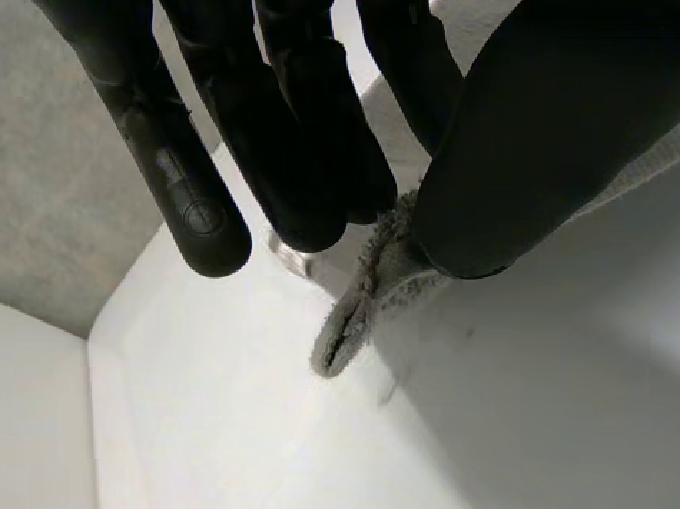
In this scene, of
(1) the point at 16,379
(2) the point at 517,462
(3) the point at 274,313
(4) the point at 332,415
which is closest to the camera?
(2) the point at 517,462

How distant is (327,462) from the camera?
295mm

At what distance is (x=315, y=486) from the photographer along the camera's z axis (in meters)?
0.291

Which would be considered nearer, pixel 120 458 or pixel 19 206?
pixel 120 458

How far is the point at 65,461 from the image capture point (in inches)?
20.45

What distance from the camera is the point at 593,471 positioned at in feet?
0.627

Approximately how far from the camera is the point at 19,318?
2.369ft

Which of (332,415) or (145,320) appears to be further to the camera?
(145,320)

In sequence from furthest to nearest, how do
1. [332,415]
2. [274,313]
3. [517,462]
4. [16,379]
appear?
[16,379] → [274,313] → [332,415] → [517,462]

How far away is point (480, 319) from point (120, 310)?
0.574m

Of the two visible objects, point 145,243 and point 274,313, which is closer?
point 274,313

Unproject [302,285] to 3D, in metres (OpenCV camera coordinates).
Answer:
(-0.026, 0.022, 0.413)

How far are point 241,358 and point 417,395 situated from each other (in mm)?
191

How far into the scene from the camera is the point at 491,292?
267mm

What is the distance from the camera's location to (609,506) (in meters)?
0.182

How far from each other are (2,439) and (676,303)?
53.2 centimetres

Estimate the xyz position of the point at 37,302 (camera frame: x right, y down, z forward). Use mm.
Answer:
(-397, 63, 762)

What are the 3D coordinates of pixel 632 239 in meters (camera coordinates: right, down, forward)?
(0.121, -0.006, 0.226)

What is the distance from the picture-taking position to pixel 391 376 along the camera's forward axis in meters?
0.291

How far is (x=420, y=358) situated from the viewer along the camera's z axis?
0.281 metres

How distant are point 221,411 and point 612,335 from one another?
28.5cm

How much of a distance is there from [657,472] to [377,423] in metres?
0.135

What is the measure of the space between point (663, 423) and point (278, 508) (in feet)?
0.673
